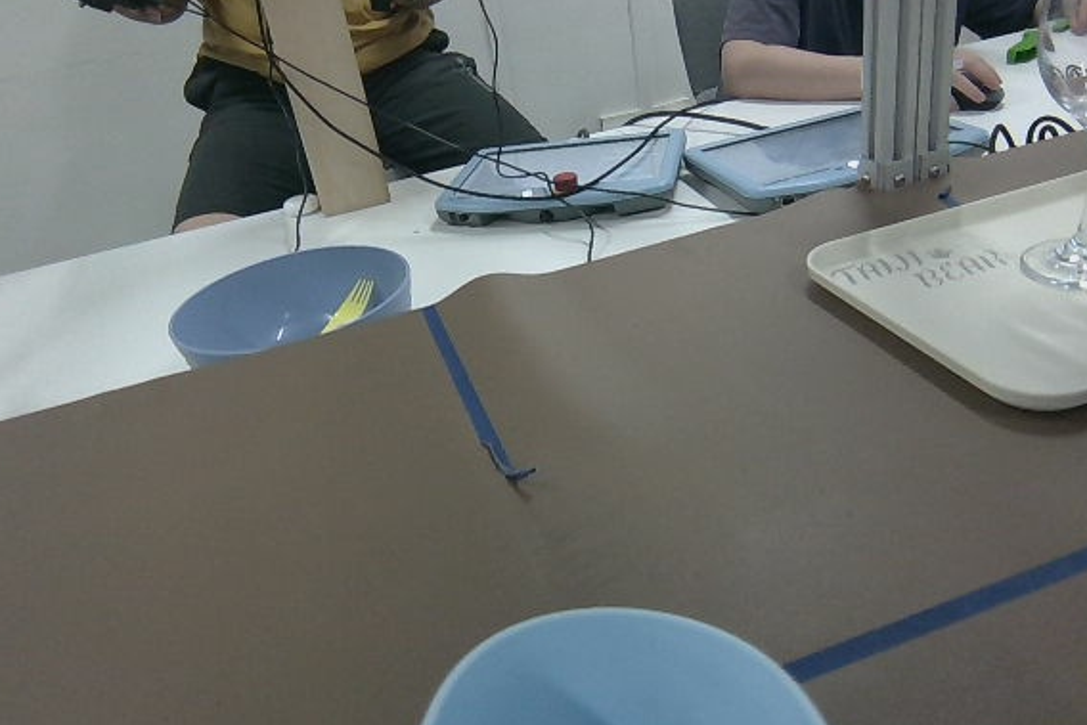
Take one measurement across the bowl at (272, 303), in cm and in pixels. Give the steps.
Real span ≈ 19.7 cm
Edges: (171, 333), (408, 264)
Span in pixels = √((408 − 171)² + (333 − 264)²) = 247 px
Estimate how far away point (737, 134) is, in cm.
118.7
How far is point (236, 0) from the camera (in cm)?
145.3
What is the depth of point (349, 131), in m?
1.152
